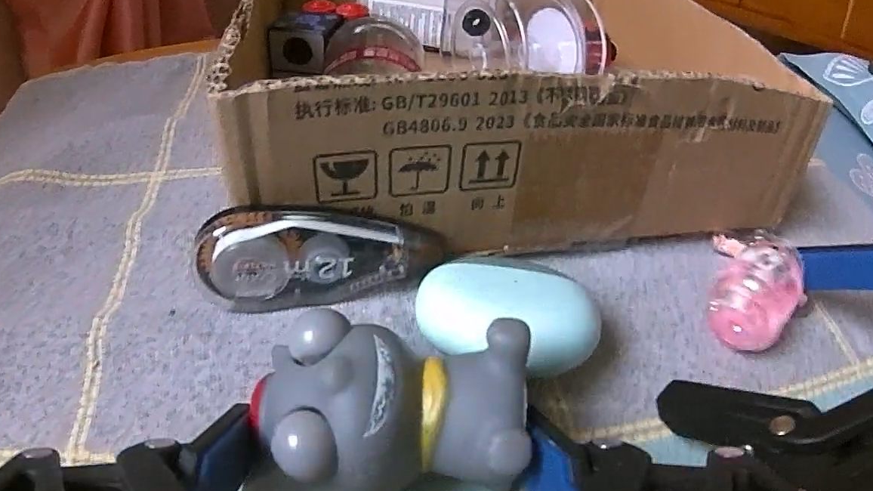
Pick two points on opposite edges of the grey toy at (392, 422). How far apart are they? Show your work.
True size ≈ 6.2 cm
Edges: (250, 415), (525, 430)
Size in the image = √((525 - 250)² + (430 - 415)²) = 275 px
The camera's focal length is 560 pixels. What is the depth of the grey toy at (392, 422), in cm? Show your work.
Depth = focal length × true size / size in the image = 560 × 6.2 / 275 = 12.6 cm
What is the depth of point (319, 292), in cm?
19.0
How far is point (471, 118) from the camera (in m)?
0.166
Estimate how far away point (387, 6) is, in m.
0.303
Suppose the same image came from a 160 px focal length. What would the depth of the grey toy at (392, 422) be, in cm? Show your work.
Depth = focal length × true size / size in the image = 160 × 6.2 / 275 = 3.6 cm
